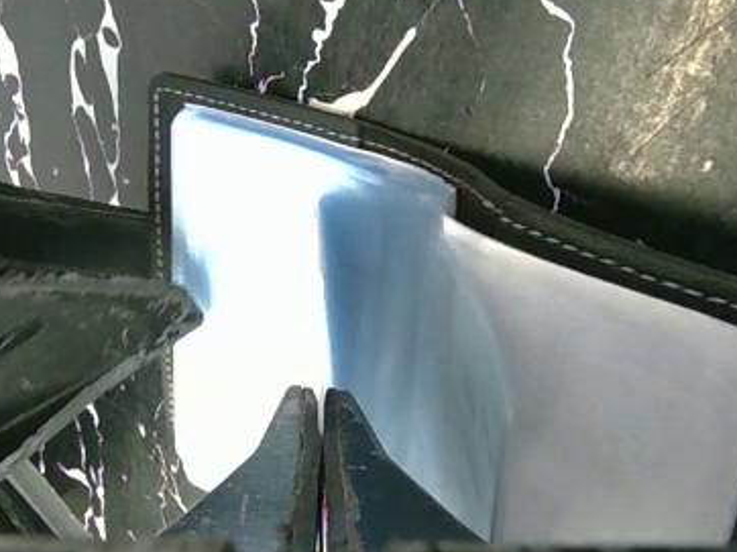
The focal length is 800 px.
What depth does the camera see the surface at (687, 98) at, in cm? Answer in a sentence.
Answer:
The surface at (687, 98) lies at roughly 11.5 cm from the camera.
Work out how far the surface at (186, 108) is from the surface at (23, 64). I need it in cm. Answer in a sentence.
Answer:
A string stretched from the surface at (186, 108) to the surface at (23, 64) would measure 8.9 cm.
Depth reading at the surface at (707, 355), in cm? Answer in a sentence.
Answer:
The surface at (707, 355) lies at roughly 11.3 cm from the camera.
